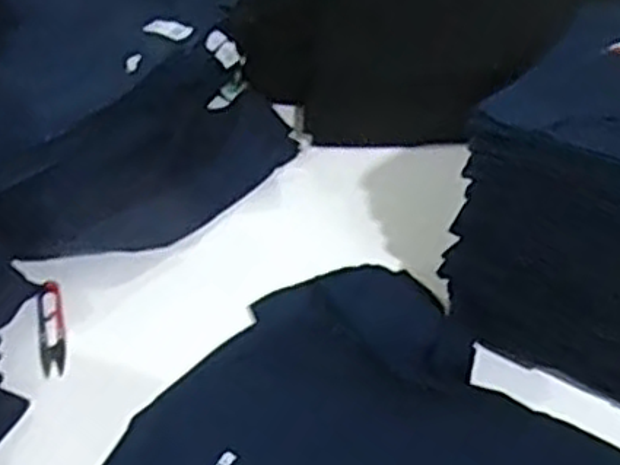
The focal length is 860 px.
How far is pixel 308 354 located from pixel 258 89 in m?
0.451

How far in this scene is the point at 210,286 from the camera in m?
0.888

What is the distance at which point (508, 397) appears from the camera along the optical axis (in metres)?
0.766

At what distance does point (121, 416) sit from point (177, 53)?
0.468 metres

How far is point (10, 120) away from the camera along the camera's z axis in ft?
3.106

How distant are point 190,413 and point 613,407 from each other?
0.384m

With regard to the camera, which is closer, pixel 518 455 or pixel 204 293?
pixel 518 455

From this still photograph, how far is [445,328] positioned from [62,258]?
0.416 meters

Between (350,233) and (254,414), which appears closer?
(254,414)

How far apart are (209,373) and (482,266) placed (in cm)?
27.2

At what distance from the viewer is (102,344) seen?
2.805 feet

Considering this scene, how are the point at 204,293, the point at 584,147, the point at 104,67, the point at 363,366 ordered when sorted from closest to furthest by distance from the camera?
the point at 584,147, the point at 363,366, the point at 204,293, the point at 104,67

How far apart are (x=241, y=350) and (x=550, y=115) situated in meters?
0.355

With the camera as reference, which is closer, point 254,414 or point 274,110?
point 254,414

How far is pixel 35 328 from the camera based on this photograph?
867 millimetres

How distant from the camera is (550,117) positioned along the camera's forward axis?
0.726 metres

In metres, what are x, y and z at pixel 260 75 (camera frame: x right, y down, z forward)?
(-0.064, -0.203, 1.122)

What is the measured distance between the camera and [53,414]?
2.634ft

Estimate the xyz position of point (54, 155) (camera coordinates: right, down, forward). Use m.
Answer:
(-0.279, -0.084, 0.958)

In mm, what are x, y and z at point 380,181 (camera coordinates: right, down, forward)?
(82, -60, 1008)

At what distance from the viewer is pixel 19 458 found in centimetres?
77.2

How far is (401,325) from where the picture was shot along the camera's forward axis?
79.7 centimetres

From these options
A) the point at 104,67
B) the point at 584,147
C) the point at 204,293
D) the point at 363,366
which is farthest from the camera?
the point at 104,67
